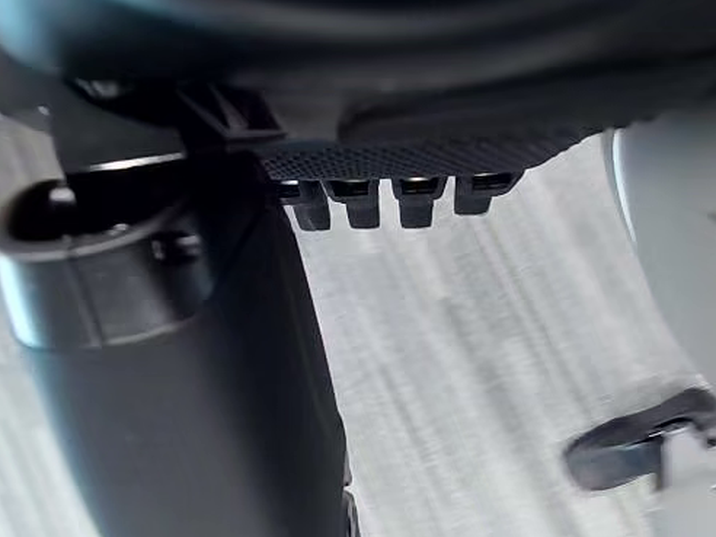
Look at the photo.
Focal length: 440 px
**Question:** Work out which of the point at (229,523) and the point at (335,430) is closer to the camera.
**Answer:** point at (229,523)

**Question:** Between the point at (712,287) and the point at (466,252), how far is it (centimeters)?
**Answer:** 47.6

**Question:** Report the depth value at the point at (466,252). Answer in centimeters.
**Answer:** 58.7

